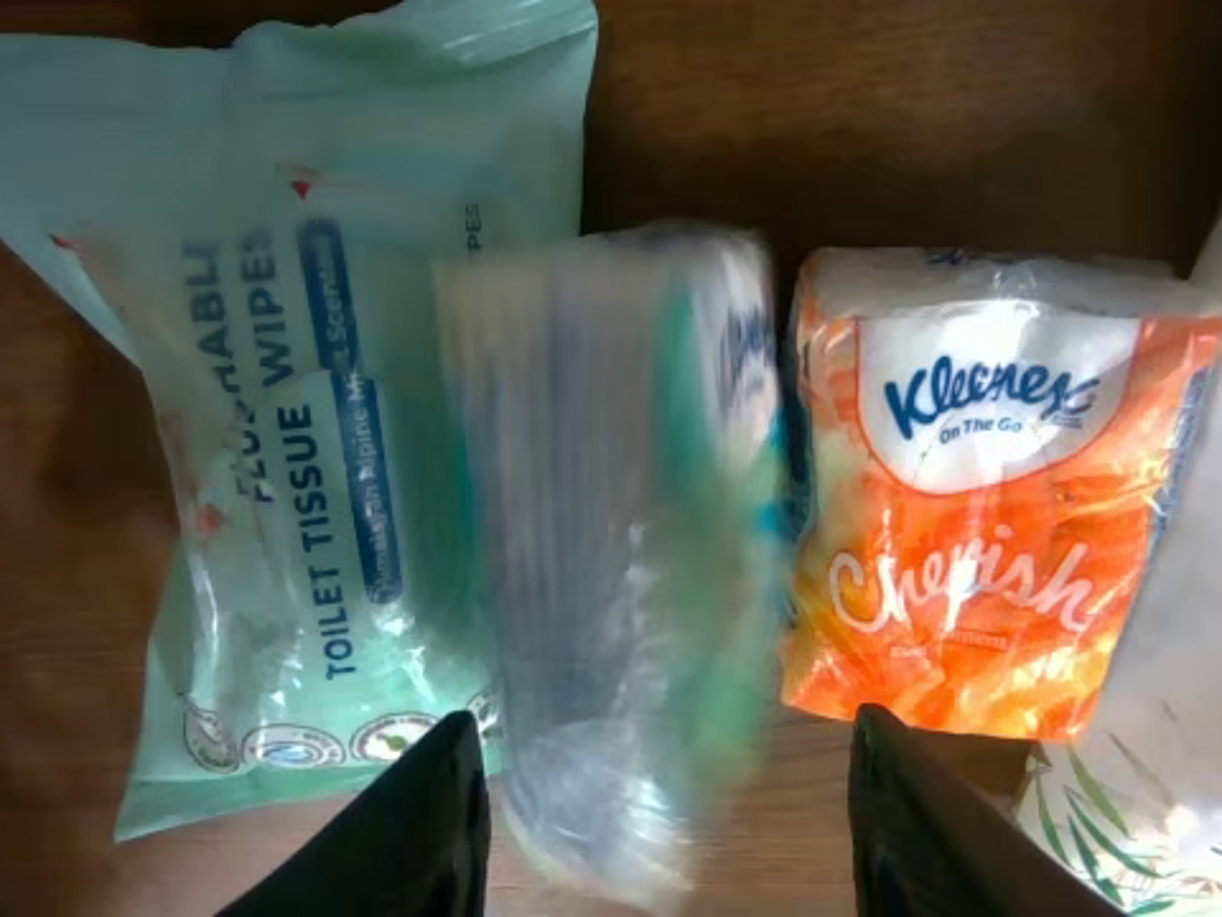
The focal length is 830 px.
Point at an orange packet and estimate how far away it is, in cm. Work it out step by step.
Position in the image: (1001, 385)
Opposite edges: (810, 474), (1167, 514)
Apparent size = sqrt((1167 - 810)**2 + (514 - 474)**2) = 359 px
True size ~ 4.8 cm
Depth = focal length * true size / apparent size = 830 * 4.8 / 359 = 11.1 cm
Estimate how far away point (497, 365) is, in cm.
9.2
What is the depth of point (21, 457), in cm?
15.5
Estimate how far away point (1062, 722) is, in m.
0.128
